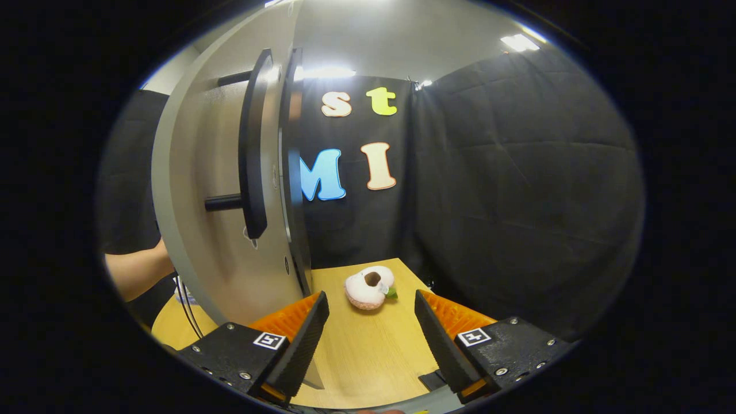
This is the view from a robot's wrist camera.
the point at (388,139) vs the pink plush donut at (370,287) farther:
The point at (388,139)
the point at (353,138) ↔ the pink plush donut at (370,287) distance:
81.8cm
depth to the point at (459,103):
67.5cm
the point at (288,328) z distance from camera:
8.3cm
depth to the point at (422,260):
102.0cm
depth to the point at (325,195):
88.1cm
